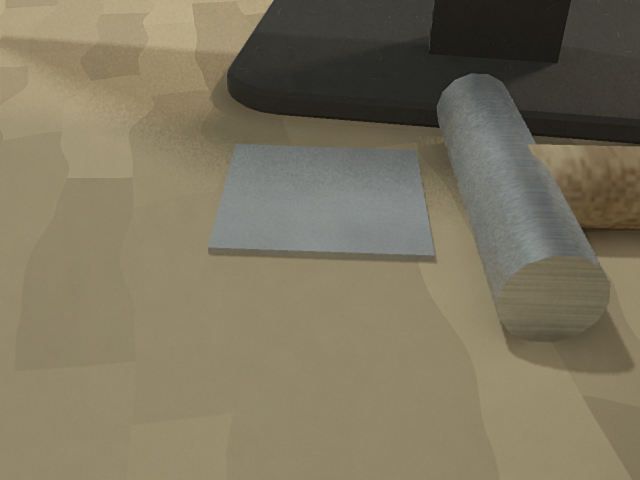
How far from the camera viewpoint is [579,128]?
27.2cm

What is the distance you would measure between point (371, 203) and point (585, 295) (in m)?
0.08

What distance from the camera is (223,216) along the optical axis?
0.22 m

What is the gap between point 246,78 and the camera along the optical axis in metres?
0.29

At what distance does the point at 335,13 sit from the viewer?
364mm

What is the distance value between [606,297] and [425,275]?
0.161ft

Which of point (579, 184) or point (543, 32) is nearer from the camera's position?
point (579, 184)

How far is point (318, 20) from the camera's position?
35.4 centimetres

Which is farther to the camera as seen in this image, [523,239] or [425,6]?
[425,6]

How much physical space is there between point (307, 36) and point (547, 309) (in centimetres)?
20.2

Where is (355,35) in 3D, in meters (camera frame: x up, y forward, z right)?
(0.094, 0.337, 0.016)

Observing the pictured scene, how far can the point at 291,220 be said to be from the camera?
0.22 metres

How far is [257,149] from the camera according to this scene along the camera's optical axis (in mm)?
258

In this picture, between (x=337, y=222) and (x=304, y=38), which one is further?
(x=304, y=38)

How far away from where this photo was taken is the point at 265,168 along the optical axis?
9.73 inches

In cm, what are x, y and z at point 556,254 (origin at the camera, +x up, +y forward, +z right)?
(-0.3, 16.7, 5.4)

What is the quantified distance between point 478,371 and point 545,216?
4.2 centimetres

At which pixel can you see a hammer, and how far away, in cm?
(533,211), 18.2 cm
